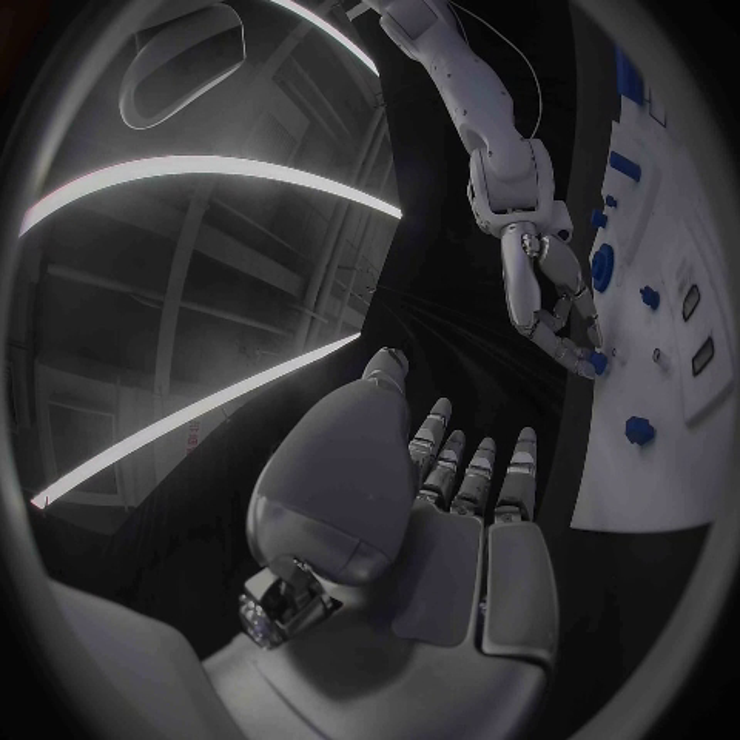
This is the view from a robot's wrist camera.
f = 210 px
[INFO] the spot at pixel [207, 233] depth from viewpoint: 146cm
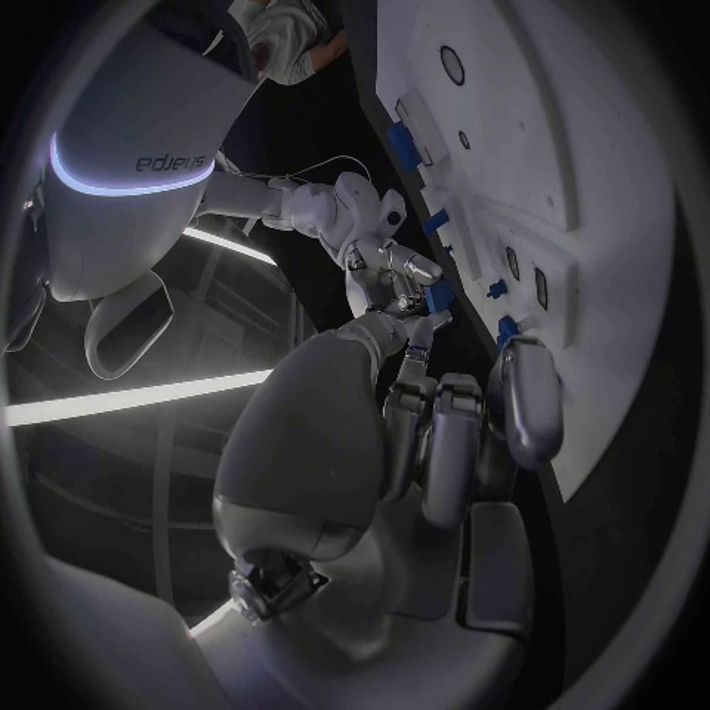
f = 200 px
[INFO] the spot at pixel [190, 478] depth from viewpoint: 154cm
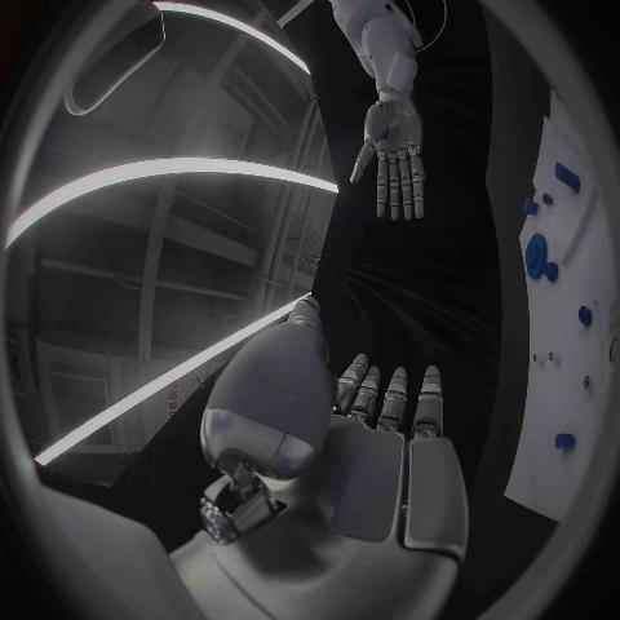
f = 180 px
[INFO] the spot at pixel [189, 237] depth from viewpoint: 171cm
